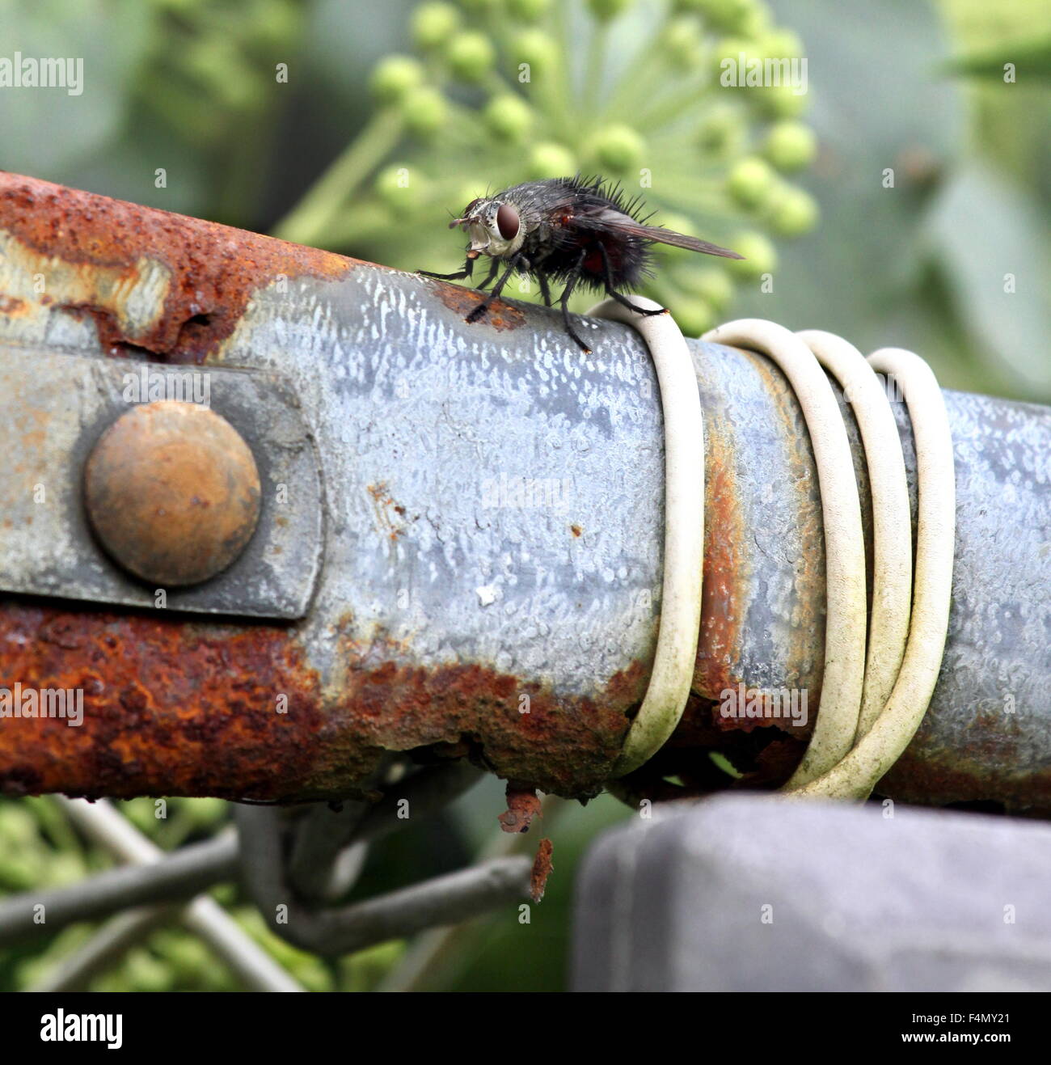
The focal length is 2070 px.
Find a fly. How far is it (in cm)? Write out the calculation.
Pixel: (567, 243)
Edges: (419, 272), (739, 255)
Span in the image = sqrt((739 - 419)^2 + (272 - 255)^2) = 320 px
Physical span ≈ 1.5 cm
Distance = focal length * physical span / span in the image = 2070 * 1.5 / 320 = 9.7 cm
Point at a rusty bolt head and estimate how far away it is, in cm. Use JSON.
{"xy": [171, 492], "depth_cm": 7.6}
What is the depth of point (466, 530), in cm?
8.2
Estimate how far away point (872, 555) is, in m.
0.089
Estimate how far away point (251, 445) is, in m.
0.080
